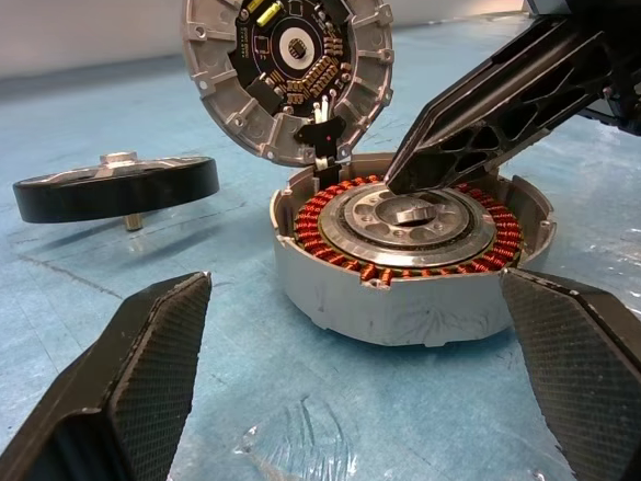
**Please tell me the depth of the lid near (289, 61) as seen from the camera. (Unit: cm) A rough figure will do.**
About 18cm.

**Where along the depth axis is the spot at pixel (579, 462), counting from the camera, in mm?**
About 73mm.

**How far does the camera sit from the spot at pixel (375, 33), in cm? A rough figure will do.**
About 19cm.

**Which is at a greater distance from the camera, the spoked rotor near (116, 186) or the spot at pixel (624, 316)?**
The spoked rotor near (116, 186).

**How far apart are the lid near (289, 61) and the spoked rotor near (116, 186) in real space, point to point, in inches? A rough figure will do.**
About 3in.

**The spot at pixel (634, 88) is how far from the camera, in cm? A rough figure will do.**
About 13cm.

